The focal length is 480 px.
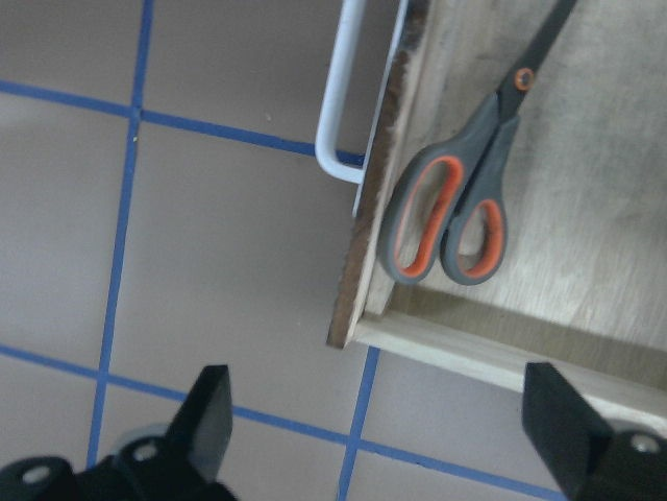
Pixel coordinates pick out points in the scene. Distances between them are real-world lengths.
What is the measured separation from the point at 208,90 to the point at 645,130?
325 millimetres

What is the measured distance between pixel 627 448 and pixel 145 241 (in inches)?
15.49

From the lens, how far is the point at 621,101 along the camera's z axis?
31.7 centimetres

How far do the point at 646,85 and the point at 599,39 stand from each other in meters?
0.043

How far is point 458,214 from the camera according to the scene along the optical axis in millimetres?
277

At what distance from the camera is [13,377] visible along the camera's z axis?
44.1 cm

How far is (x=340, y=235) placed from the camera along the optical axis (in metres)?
0.393

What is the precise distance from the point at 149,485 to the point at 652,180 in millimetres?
347

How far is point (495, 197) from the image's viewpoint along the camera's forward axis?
0.951 ft

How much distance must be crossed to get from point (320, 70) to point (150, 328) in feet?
0.858

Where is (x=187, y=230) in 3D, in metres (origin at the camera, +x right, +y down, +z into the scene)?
(-0.128, -0.016, 0.410)

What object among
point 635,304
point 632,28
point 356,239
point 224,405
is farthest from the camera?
point 635,304

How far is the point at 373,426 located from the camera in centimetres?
40.0

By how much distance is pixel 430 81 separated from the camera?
0.280 meters

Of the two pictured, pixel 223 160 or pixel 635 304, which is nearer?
pixel 635 304

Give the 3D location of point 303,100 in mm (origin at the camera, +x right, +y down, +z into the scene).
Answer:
(-28, -120, 390)

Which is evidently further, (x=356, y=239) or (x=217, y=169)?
(x=217, y=169)

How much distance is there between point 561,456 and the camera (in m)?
0.112

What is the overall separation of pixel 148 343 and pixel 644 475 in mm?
402

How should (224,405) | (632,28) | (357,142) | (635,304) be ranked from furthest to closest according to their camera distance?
(357,142)
(635,304)
(632,28)
(224,405)

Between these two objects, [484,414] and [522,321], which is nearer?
[522,321]

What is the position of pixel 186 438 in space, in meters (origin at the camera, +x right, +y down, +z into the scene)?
(-0.032, 0.040, 0.101)

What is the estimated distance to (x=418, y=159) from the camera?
0.819ft
